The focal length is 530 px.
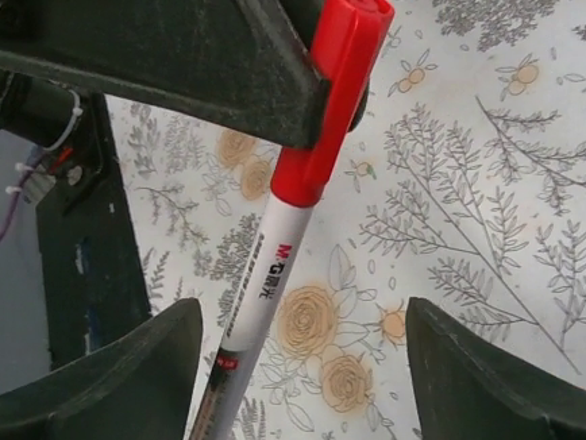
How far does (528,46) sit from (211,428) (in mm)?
225

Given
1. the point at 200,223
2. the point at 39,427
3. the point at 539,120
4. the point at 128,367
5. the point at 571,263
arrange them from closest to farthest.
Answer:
the point at 39,427 < the point at 128,367 < the point at 571,263 < the point at 539,120 < the point at 200,223

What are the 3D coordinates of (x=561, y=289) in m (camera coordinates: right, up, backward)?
(0.107, -0.028, -0.207)

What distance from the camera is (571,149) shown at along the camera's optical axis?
0.735 ft

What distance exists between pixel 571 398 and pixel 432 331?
0.144ft

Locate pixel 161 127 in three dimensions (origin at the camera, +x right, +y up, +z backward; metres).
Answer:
(-0.108, 0.075, -0.441)

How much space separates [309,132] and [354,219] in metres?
0.19

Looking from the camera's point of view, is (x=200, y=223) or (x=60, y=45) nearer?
(x=60, y=45)

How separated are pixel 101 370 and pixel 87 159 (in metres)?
0.44

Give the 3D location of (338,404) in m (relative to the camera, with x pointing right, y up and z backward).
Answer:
(0.022, -0.089, -0.252)

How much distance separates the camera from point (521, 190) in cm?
23.2

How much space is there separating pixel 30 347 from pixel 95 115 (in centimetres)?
22.0

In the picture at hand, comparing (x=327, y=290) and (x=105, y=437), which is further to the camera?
(x=327, y=290)

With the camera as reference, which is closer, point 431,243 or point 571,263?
point 571,263

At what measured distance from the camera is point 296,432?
0.26 meters

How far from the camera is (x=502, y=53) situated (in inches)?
10.29

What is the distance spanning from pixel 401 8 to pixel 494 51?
0.07 metres

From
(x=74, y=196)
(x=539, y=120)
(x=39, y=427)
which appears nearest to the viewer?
(x=39, y=427)

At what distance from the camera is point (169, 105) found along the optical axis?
0.344ft

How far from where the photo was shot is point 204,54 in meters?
0.10

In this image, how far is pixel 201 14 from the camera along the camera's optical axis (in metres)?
0.10

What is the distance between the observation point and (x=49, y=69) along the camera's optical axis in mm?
108

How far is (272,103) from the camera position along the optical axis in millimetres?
95
